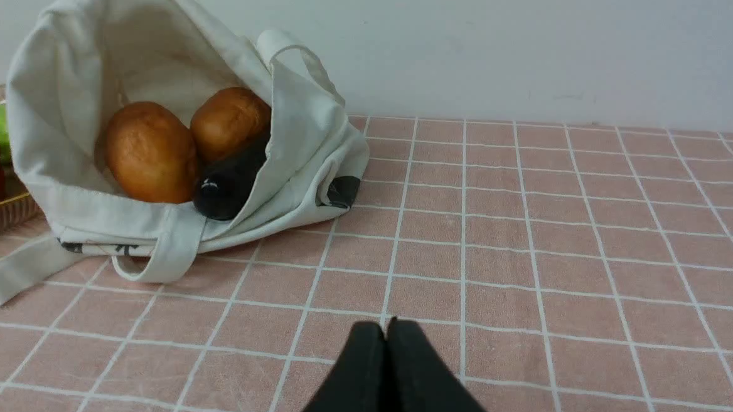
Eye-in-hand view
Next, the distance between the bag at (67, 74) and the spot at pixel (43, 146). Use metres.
0.052 metres
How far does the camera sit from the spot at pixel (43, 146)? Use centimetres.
36.3 centimetres
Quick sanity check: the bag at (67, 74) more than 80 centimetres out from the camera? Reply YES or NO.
NO
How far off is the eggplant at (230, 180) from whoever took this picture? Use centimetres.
38.5 centimetres
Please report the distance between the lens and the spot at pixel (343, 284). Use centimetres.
38.3 centimetres
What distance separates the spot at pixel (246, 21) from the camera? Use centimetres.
55.7 centimetres
